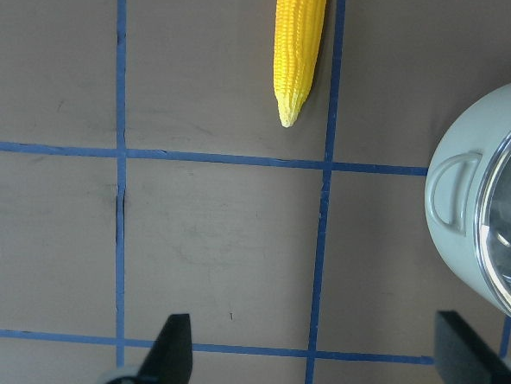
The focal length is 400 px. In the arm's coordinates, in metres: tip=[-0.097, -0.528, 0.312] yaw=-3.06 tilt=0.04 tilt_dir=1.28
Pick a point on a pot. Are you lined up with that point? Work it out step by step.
Pot: pixel (488, 195)
Going straight down, the gripper lands at: (292, 189)
Offset right in the image ≈ 0.160 m
Offset up in the image ≈ 0.017 m
Image right, in the arm's axes = (cos(yaw), sin(yaw)) = (cos(-3.06), sin(-3.06)) = (-0.997, -0.082)
Image up, in the arm's axes = (-sin(yaw), cos(yaw)) = (0.082, -0.997)
Move = offset right · image right + offset up · image up = 0.160 · (-0.997, -0.082) + 0.017 · (0.082, -0.997) = (-0.158, -0.030) m
Goal = tip + move = (-0.097, -0.528) + (-0.158, -0.030) = (-0.255, -0.558) m
Length of the move = √((-0.158)² + (-0.030)²) = 0.161 m
Lined up (within 0.02 m)? 0.161 ≥ 0.02, so no
